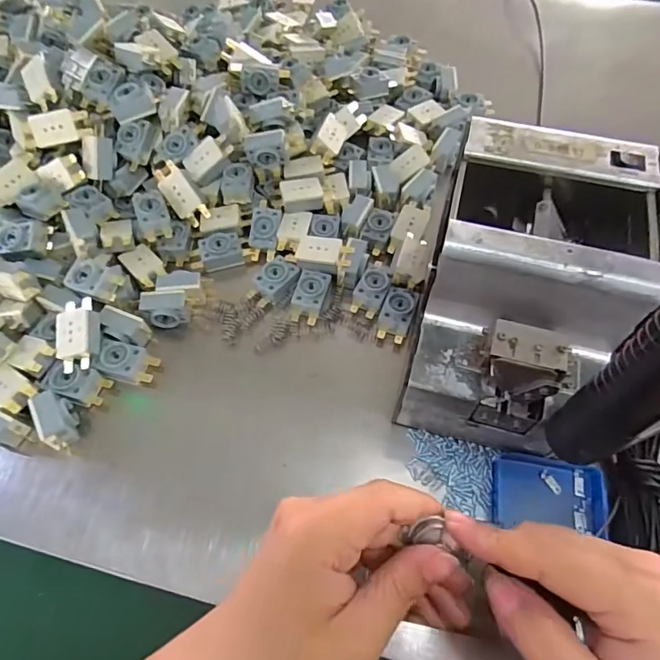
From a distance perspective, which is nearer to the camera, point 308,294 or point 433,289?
point 433,289

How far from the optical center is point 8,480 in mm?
350

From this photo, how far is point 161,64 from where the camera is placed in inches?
18.55

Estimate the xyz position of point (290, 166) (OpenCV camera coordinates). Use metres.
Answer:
(-0.038, -0.159, 0.466)

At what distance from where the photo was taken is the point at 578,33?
57.3cm

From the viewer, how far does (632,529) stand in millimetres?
312

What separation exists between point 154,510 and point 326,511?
7.34 inches

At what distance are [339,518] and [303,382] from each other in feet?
0.630

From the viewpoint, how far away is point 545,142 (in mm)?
310

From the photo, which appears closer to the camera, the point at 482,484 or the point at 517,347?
the point at 517,347

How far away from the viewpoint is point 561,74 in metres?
0.605

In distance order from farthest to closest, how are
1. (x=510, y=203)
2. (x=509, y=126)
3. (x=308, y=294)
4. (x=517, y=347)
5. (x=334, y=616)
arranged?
(x=308, y=294) > (x=510, y=203) > (x=509, y=126) > (x=517, y=347) > (x=334, y=616)

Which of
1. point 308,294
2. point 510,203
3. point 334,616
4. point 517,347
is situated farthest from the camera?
point 308,294

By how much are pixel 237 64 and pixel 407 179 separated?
210 mm

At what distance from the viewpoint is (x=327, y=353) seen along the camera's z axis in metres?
0.405

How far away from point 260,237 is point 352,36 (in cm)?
32.2

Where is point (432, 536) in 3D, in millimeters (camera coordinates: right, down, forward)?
(47, 94, 219)

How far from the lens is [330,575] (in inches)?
8.10

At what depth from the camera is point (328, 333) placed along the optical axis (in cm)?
40.9

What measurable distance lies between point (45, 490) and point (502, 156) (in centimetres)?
39.2

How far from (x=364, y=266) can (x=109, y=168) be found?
0.255 metres

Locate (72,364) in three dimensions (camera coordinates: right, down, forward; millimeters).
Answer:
(-201, 27, 372)

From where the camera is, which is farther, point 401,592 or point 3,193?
point 3,193
